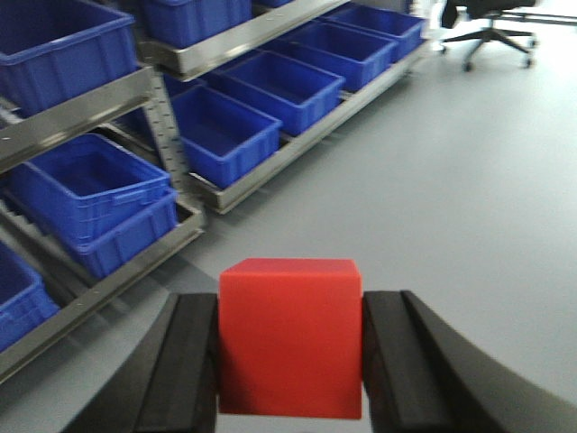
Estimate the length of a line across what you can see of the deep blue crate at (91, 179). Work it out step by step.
Real size: about 37.0 cm
Endpoints: (32, 217), (133, 154)
Apparent size = sqrt((133 - 32)^2 + (217 - 154)^2) = 119 px
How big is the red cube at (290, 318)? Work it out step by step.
Real size: about 3.7 cm
Endpoints: (290, 259), (290, 415)
Apparent size = 415 - 259 = 156 px
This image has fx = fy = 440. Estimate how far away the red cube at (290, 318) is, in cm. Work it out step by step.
Distance from the camera = focal length * real size / apparent size = 440 * 3.7 / 156 = 10.4 cm
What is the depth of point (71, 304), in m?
1.374
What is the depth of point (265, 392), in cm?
10.6
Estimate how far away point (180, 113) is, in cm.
193.1
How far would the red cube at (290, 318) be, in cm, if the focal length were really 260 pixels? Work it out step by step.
Distance from the camera = focal length * real size / apparent size = 260 * 3.7 / 156 = 6.2 cm
